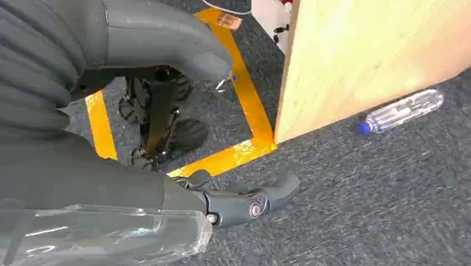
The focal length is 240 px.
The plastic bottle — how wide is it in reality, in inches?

2.4 inches

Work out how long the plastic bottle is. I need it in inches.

10.6 inches

